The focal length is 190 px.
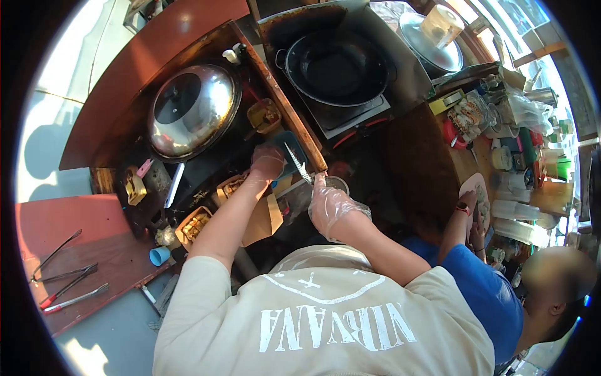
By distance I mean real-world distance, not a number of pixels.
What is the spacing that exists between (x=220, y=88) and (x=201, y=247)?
1.316ft

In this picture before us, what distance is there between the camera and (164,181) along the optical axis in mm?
504

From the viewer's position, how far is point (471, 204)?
0.553 metres

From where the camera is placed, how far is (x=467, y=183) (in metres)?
0.624

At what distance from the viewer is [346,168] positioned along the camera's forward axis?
0.891 metres

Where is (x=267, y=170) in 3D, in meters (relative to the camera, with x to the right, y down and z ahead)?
(-0.109, -0.060, 0.481)

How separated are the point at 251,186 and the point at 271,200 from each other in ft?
0.546

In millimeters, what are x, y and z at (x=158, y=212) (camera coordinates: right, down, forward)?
(-533, 65, 521)

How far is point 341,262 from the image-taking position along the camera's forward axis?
377 mm

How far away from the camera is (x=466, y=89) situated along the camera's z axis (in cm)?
50.2

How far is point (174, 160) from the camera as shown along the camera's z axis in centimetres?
40.3

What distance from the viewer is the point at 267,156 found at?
0.490 meters

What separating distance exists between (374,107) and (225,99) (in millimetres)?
492

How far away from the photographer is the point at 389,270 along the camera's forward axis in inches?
12.65

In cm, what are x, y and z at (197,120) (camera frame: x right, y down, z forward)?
(-30.5, -19.7, 42.6)

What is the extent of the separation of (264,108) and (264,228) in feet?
1.270
